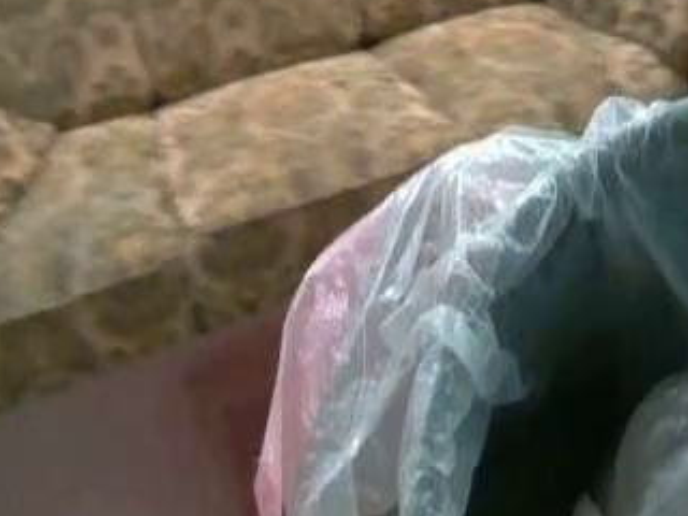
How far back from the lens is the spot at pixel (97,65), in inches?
I'd estimate 65.8 in.
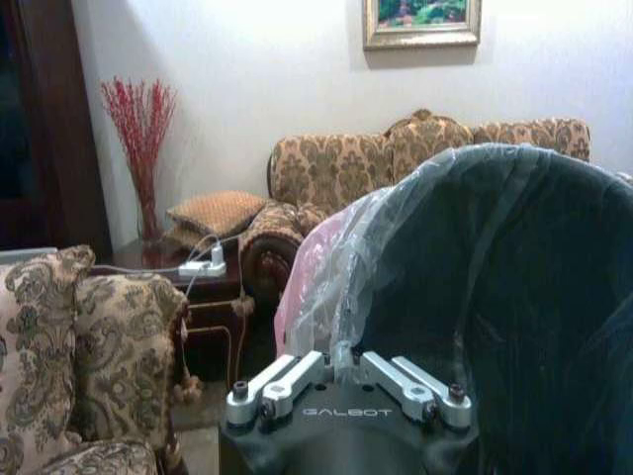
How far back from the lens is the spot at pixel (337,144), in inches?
I'd estimate 76.3 in.
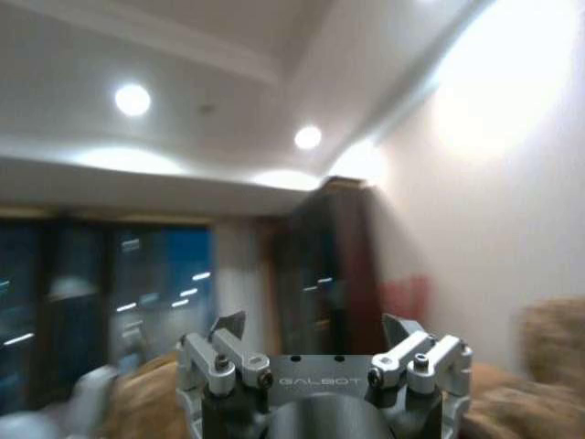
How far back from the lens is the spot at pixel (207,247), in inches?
I'd estimate 135.6 in.
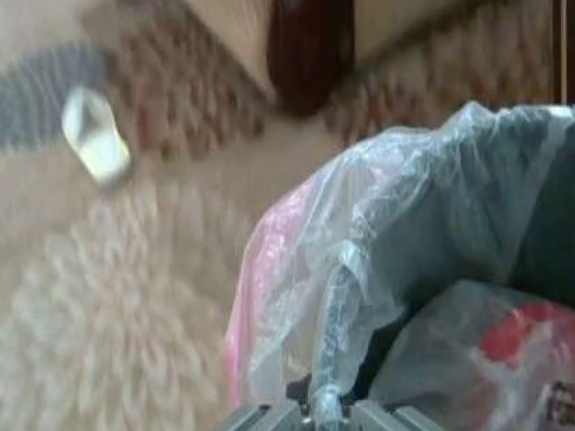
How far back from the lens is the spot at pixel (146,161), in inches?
I'd estimate 34.4 in.
